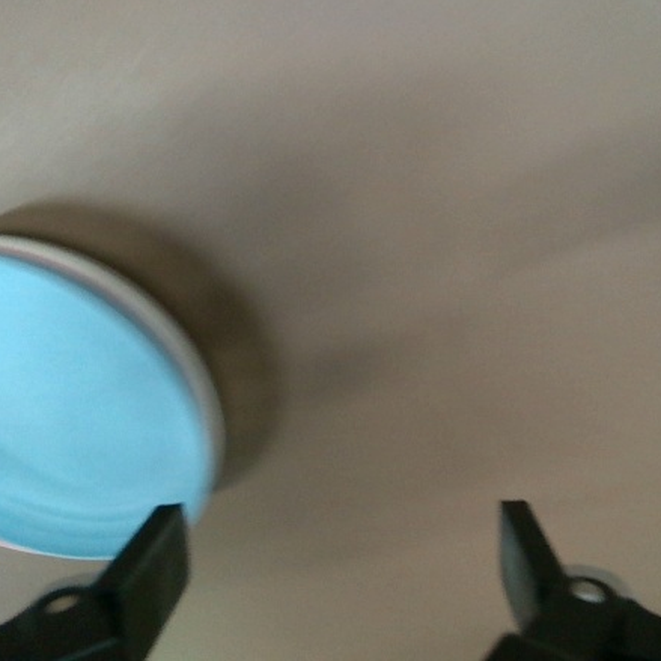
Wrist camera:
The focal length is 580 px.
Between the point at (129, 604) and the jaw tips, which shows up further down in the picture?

In the picture, the point at (129, 604) appears further down.

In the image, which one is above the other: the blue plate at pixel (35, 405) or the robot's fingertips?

The blue plate at pixel (35, 405) appears above the robot's fingertips in the image.

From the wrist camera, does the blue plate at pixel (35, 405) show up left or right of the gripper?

I'm going with left.

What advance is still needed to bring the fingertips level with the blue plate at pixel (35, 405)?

5.3 inches in the pointing direction.

